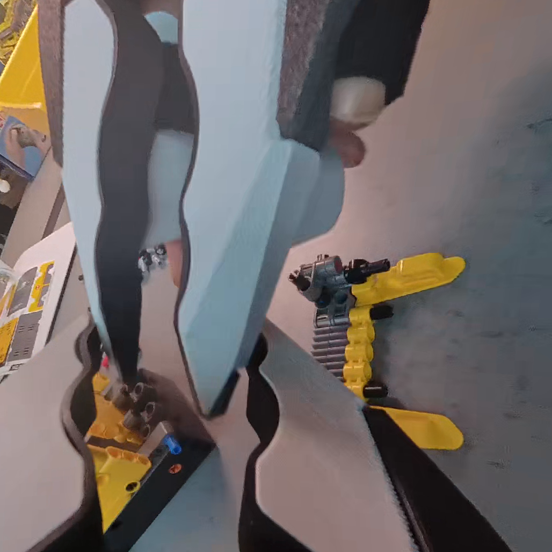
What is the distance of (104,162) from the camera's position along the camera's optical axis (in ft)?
0.384

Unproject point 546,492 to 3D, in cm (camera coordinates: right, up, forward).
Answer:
(7.3, -6.2, 13.0)

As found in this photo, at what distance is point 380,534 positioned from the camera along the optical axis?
0.067 m

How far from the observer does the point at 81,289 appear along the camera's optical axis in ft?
1.202

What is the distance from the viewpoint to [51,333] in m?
0.366

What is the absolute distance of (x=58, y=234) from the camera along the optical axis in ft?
1.479

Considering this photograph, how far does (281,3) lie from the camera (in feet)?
0.288

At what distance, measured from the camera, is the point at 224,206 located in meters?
0.093

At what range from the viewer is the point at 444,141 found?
0.214 m

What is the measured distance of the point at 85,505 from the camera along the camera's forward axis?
2.38 inches

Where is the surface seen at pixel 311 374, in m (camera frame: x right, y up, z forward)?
(0.008, -0.025, 0.106)
